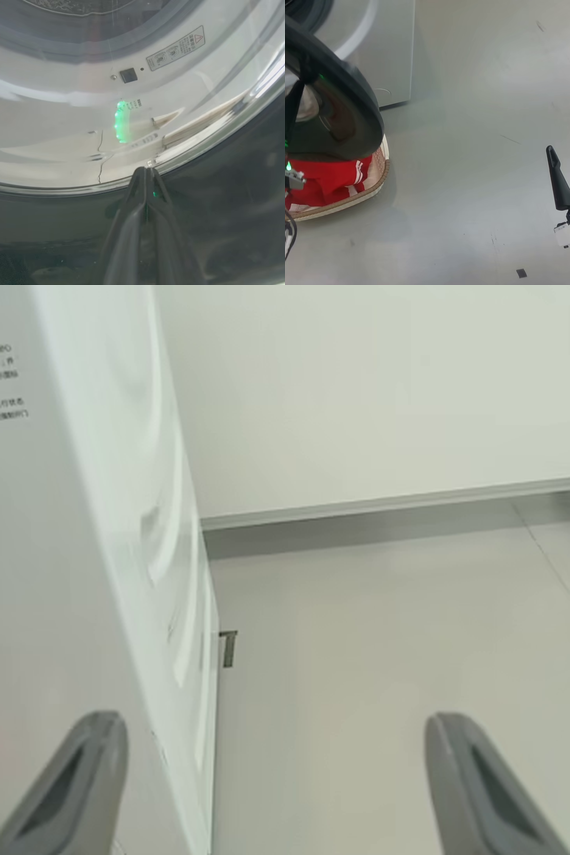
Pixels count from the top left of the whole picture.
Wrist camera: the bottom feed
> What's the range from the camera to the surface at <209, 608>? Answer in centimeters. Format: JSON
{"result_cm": 93.7}
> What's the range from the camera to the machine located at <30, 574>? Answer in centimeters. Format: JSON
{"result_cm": 44.1}
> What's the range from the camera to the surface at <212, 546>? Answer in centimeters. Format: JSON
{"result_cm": 121.9}
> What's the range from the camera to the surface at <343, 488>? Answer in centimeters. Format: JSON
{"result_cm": 108.1}
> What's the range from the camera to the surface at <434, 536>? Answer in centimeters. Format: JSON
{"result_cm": 116.1}
